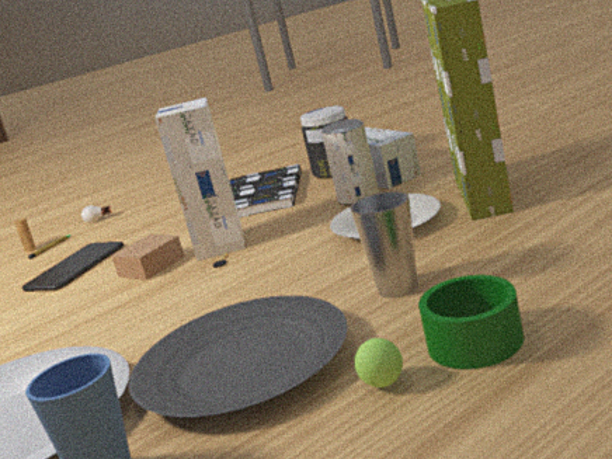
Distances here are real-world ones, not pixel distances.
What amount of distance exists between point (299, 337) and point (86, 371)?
227mm

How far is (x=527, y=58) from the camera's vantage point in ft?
6.399

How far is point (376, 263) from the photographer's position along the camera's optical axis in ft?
2.768

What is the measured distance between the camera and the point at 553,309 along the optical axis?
29.53 inches

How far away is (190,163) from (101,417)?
49.3 centimetres

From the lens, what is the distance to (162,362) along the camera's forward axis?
2.695ft

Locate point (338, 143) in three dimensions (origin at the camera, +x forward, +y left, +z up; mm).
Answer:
(1144, -49, 128)

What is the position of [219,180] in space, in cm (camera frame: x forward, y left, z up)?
(108.1, 12.0, 6.9)

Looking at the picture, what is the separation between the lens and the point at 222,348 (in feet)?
2.747

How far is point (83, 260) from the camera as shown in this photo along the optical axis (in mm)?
1216

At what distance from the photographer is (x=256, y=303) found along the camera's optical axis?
888mm

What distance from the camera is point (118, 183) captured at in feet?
5.522

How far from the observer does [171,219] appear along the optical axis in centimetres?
133.7

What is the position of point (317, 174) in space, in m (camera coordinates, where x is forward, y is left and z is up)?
(1.348, -0.021, 0.097)
